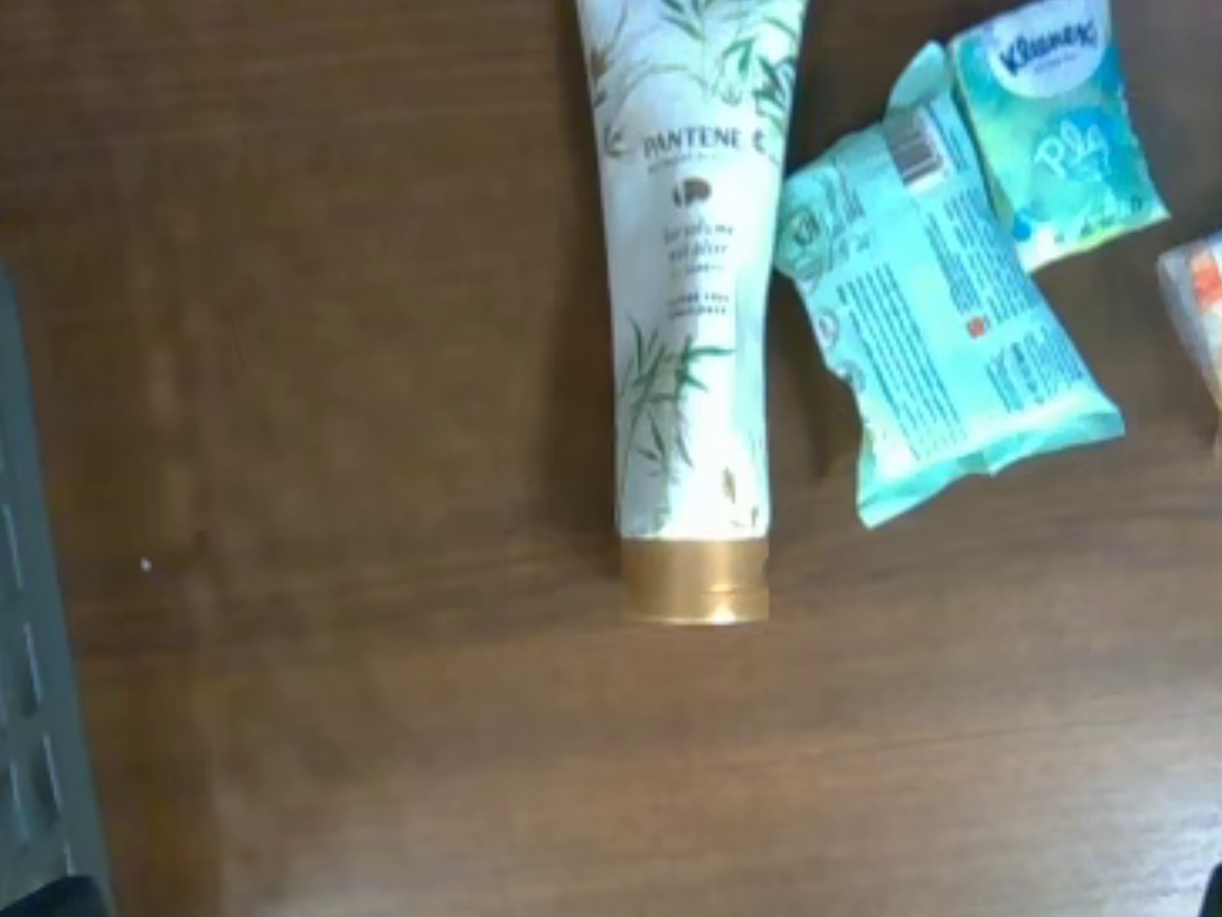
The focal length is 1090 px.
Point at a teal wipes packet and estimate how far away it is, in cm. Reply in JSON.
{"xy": [934, 324], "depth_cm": 32.7}
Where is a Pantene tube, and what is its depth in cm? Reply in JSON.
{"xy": [686, 5], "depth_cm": 32.9}
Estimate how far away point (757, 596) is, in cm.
33.7
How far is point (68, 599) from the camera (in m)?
0.378
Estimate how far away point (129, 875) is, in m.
0.394
